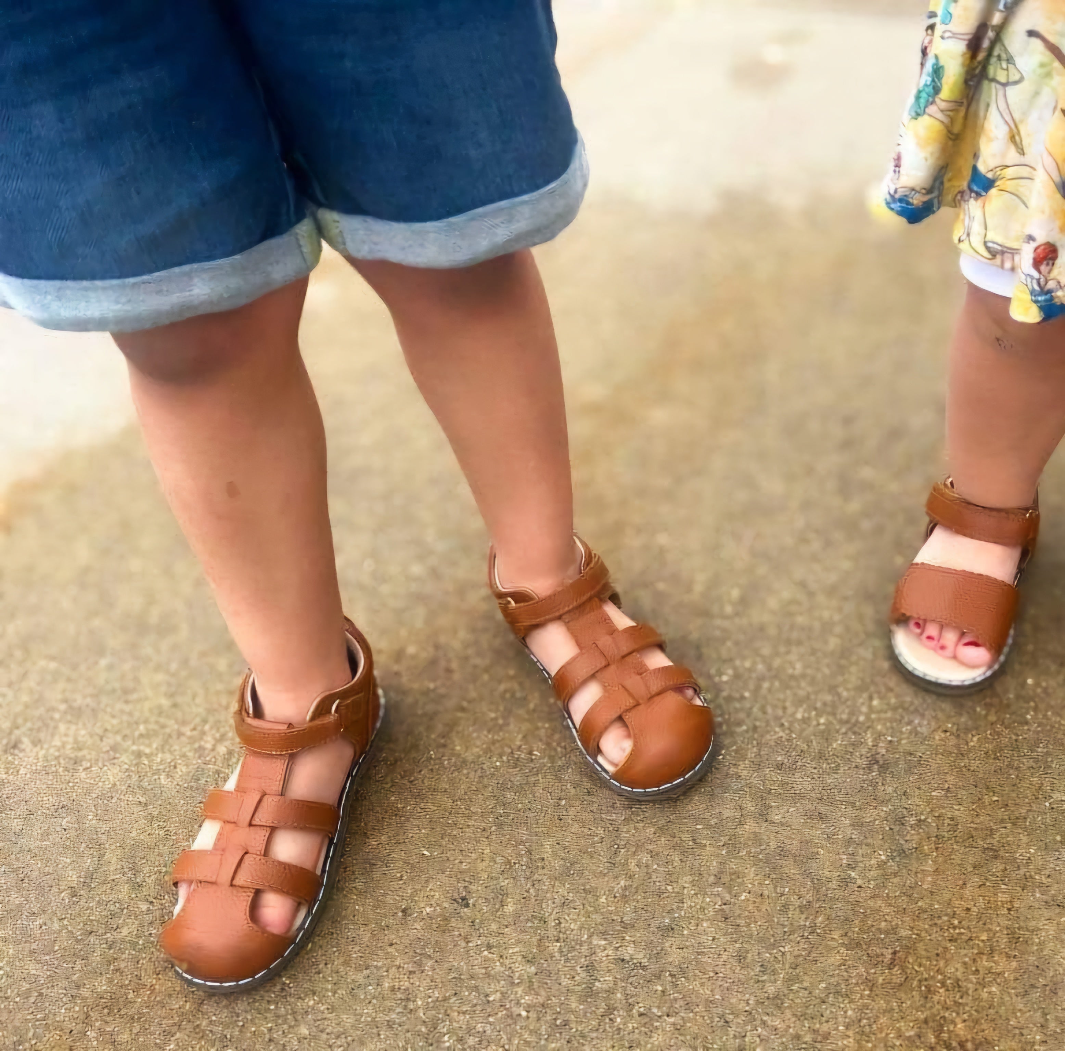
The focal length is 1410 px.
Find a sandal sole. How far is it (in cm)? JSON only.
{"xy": [323, 893], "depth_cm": 66.5}
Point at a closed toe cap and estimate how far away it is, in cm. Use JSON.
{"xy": [219, 937], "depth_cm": 63.3}
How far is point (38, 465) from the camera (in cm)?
91.8
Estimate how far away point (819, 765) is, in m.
0.701
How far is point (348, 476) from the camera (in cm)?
88.9
